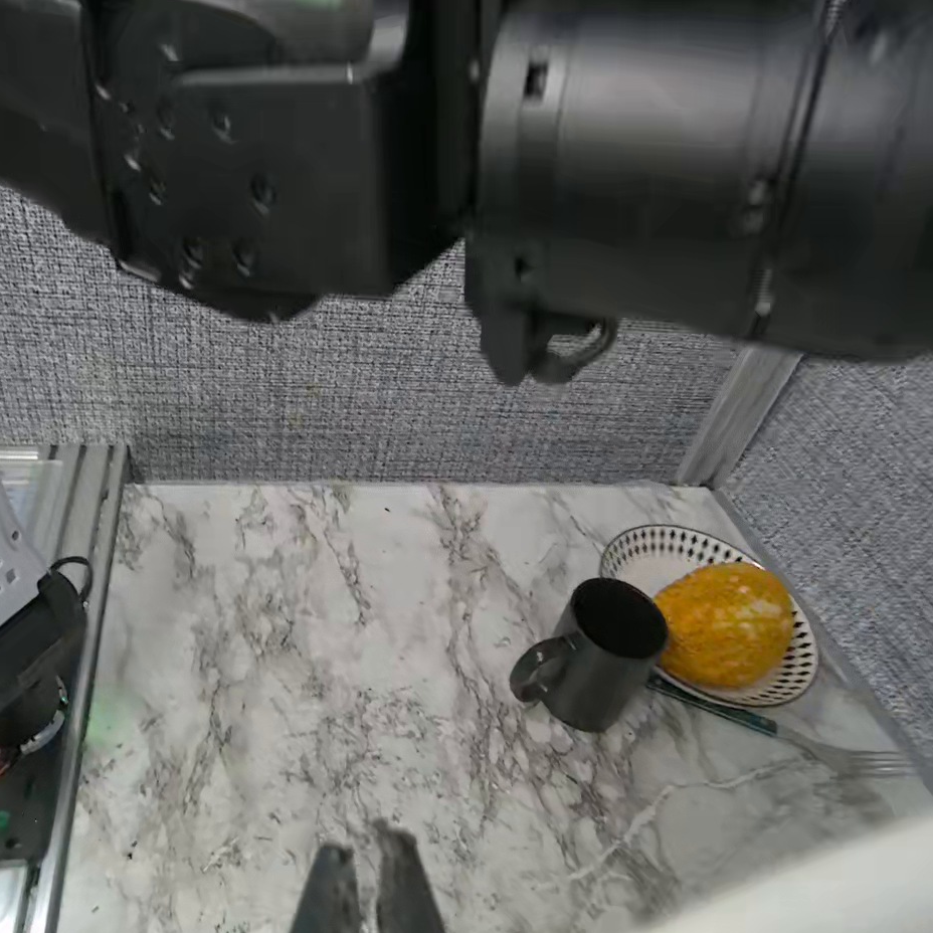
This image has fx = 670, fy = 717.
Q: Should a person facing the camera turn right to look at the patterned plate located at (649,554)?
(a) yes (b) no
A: (b)
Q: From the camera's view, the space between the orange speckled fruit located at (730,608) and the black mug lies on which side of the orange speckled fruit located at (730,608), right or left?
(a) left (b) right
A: (a)
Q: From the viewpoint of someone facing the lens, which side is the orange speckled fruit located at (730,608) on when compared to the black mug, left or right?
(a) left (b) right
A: (a)
